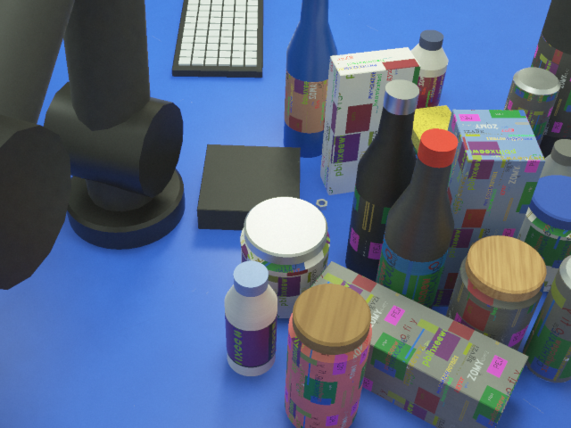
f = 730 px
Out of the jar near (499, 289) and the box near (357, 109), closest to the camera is the jar.
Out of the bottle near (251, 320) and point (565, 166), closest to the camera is the bottle near (251, 320).
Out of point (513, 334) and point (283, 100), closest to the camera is point (513, 334).
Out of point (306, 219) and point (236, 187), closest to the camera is point (306, 219).
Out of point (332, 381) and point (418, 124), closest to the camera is point (332, 381).
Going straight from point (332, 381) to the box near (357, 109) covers 32.9 centimetres.
